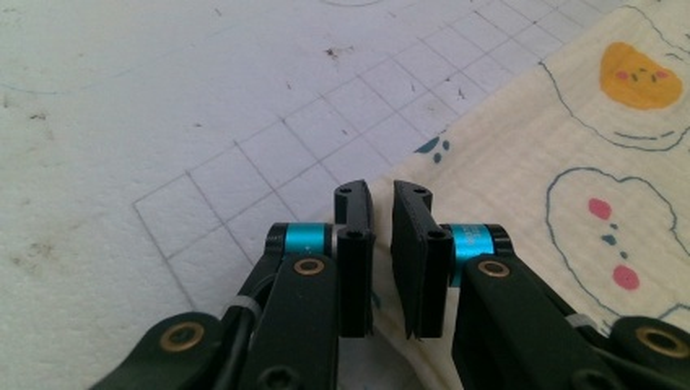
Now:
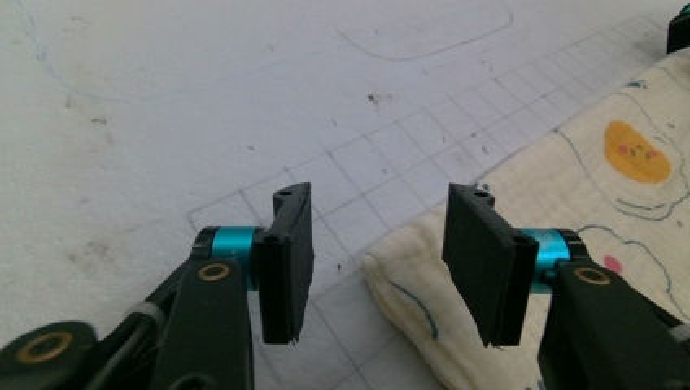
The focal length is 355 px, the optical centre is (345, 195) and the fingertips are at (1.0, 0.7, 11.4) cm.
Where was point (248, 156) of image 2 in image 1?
[194, 135]
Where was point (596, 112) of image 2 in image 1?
[593, 35]
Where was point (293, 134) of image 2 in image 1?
[243, 104]
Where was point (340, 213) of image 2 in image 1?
[295, 184]
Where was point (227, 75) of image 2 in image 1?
[170, 50]
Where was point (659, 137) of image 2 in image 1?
[673, 53]
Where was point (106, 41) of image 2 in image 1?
[41, 30]
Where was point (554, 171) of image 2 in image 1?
[526, 117]
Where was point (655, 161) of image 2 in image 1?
[662, 83]
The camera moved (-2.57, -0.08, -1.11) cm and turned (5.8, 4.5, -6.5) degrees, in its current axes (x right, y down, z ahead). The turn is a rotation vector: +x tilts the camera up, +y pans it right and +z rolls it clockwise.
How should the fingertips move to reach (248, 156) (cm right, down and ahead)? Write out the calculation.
In image 1: (194, 135)
Lens distortion: small
Corrected for the turn = (194, 135) rotated by (-5.8, -4.5, 6.5) degrees = (168, 151)
Disparity in x = 168 - 248 = -80 px
Pixels from centre = 168 - 345 = -177 px
Depth = (focal length × move right - pixels from centre × move ahead) / disparity = (355 × (-2.57) - (-177) × (-1.11)) / (-80) = (-912.35 - 196.47) / (-80) = -1108.82 / (-80) = 13.9 cm
Right of the camera = (x - centre x) × depth / focal length = (248 - 345) × 13.9 / 355 = -3.8 cm
Down from the camera = (y - centre y) × depth / focal length = (156 - 195) × 13.9 / 355 = -1.5 cm
From the fingertips = (right, down, depth) - fingertips = (-3.8, -1.5, 13.9) - (1.0, 0.7, 11.4) = (-4.8, -2.2, 2.5) cm
Between the fingers? no
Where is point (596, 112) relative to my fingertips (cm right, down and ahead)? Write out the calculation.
In image 1: (593, 35)
Lens distortion: small
Corrected for the turn = (593, 35) rotated by (-5.8, -4.5, 6.5) degrees = (559, 108)
Disparity in x = 559 - 596 = -37 px
Pixels from centre = 559 - 345 = 214 px
Depth = (focal length × move right - pixels from centre × move ahead) / disparity = (355 × (-2.57) - 214 × (-1.11)) / (-37) = (-912.35 - (-237.54)) / (-37) = -674.81 / (-37) = 18.2 cm
Right of the camera = (x - centre x) × depth / focal length = (596 - 345) × 18.2 / 355 = 12.9 cm
Down from the camera = (y - centre y) × depth / focal length = (112 - 195) × 18.2 / 355 = -4.3 cm
From the fingertips = (right, down, depth) - fingertips = (12.9, -4.3, 18.2) - (1.0, 0.7, 11.4) = (11.9, -5.0, 6.8) cm
Between the fingers? no
